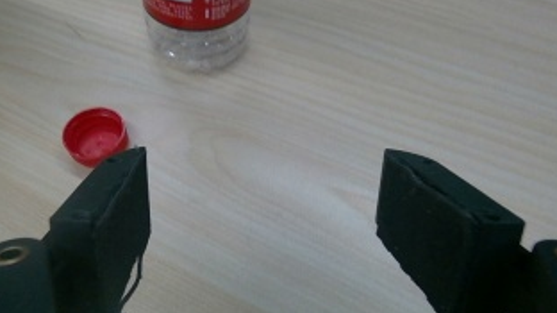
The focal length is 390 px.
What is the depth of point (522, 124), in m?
0.220
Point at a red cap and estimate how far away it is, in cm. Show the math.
Location: (95, 135)
Endpoints: (68, 150), (123, 119)
Apparent size = sqrt((123 - 68)**2 + (150 - 119)**2) = 63 px
Actual size ~ 3.2 cm
Distance = focal length * actual size / apparent size = 390 * 3.2 / 63 = 19.8 cm
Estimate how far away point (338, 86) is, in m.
0.235
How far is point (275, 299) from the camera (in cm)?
16.7
